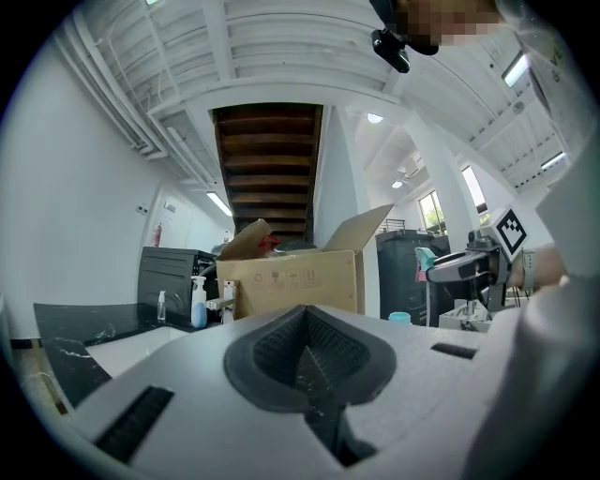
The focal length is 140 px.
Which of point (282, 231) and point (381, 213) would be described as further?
point (282, 231)

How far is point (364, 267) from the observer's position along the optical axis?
738 mm

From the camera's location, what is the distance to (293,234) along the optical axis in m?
2.58

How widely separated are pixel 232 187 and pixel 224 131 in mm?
782

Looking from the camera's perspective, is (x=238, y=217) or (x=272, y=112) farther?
(x=238, y=217)

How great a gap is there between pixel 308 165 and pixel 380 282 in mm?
1566

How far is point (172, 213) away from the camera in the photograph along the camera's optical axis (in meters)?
2.03

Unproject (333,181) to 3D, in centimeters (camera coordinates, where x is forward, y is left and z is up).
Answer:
(135.8, -31.5, 58.3)

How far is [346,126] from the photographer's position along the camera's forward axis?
41.02 inches

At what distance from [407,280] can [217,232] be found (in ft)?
14.22

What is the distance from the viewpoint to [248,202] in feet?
6.79

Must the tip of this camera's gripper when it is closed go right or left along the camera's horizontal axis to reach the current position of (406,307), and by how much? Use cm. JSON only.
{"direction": "right", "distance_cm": 67.3}

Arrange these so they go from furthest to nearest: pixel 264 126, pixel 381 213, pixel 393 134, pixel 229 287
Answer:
pixel 393 134, pixel 264 126, pixel 381 213, pixel 229 287

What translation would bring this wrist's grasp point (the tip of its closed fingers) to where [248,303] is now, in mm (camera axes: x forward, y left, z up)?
(354, 198, -178)

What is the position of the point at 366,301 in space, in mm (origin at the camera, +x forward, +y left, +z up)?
(693, -346, -340)

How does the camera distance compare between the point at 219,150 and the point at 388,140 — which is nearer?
the point at 219,150

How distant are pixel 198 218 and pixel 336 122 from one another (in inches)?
129.72

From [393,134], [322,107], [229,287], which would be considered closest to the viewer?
[229,287]

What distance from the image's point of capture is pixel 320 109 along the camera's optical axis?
1235 millimetres

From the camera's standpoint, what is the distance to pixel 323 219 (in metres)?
1.78

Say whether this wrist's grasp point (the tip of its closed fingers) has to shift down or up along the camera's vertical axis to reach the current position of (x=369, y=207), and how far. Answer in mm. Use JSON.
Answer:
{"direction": "up", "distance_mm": 250}

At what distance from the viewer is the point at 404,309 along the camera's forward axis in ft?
2.45

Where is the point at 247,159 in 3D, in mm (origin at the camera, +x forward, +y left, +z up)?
(1652, 710, 1038)

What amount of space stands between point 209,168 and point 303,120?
184.6 centimetres

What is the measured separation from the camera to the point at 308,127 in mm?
1439

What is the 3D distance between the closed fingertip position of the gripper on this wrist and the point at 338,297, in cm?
40.8

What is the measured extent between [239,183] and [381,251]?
1.90 meters
